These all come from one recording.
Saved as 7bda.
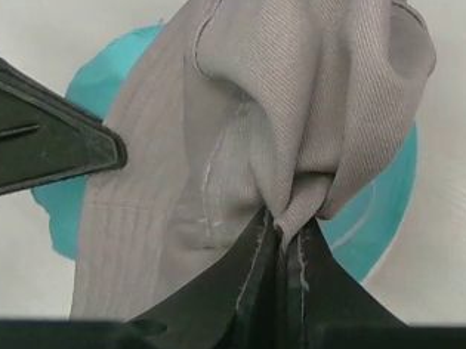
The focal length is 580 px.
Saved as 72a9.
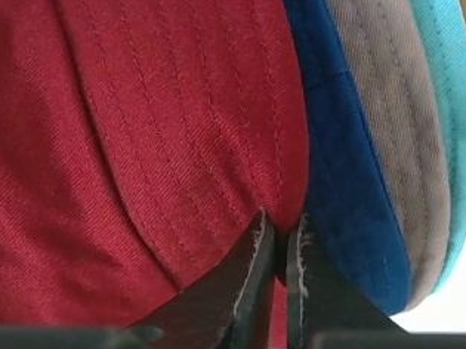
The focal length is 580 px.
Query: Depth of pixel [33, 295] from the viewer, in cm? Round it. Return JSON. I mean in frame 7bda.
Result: {"result_cm": 59}
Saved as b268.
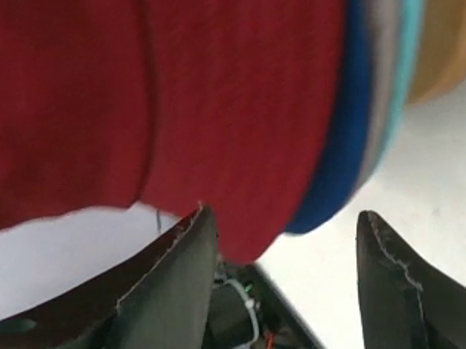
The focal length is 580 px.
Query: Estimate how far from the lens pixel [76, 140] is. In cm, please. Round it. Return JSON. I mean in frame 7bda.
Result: {"result_cm": 25}
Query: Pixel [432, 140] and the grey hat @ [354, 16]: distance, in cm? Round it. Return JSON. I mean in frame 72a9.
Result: {"result_cm": 3}
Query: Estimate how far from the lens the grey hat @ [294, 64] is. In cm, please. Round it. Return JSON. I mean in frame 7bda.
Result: {"result_cm": 12}
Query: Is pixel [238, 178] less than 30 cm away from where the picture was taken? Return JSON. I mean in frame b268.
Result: {"result": true}
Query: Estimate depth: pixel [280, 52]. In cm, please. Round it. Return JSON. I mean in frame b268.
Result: {"result_cm": 16}
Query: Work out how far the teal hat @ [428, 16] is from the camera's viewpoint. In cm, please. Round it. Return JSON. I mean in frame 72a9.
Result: {"result_cm": 12}
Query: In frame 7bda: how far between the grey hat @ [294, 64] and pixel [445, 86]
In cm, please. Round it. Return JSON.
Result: {"result_cm": 37}
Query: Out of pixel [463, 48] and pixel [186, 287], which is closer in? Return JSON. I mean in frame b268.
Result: {"result": "pixel [186, 287]"}
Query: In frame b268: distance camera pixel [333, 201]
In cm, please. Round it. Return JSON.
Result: {"result_cm": 21}
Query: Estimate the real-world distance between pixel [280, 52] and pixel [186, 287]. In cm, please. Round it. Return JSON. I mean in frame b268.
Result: {"result_cm": 8}
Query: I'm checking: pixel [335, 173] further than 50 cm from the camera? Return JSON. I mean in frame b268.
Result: {"result": false}
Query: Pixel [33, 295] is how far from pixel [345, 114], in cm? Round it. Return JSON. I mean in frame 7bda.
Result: {"result_cm": 53}
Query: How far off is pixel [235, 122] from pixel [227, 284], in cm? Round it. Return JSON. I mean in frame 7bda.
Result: {"result_cm": 6}
